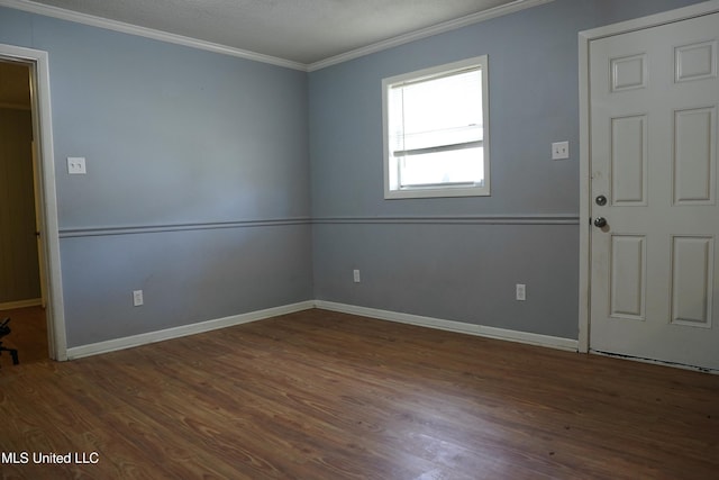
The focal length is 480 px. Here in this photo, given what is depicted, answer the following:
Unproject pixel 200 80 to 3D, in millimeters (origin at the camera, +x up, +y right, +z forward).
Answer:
(1318, -1314, 4008)

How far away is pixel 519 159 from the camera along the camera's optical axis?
340cm

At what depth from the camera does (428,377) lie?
2834mm

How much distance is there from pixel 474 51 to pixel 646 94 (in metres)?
1.23

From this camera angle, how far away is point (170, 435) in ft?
7.06

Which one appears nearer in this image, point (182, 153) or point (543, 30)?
point (543, 30)

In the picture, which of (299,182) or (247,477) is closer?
(247,477)

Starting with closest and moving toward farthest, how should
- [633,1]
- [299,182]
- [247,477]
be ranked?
[247,477] → [633,1] → [299,182]

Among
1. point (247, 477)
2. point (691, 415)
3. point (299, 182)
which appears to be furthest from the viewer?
point (299, 182)

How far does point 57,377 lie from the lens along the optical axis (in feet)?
9.72

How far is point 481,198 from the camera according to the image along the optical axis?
363cm

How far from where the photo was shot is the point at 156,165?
3.75 metres

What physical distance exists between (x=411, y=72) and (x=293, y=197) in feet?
5.35

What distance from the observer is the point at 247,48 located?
421cm

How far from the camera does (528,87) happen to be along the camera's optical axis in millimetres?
3328

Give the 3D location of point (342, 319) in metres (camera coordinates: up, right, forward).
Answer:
(-0.72, -0.16, 4.36)

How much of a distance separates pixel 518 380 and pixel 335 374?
1055 mm

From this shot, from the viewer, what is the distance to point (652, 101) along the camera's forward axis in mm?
2838

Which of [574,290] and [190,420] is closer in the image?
[190,420]

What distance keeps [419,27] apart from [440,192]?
129 cm

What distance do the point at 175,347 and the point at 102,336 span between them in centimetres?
51

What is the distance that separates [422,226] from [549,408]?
1.94 m

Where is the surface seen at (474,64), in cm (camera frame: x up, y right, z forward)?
(129, 85, 358)
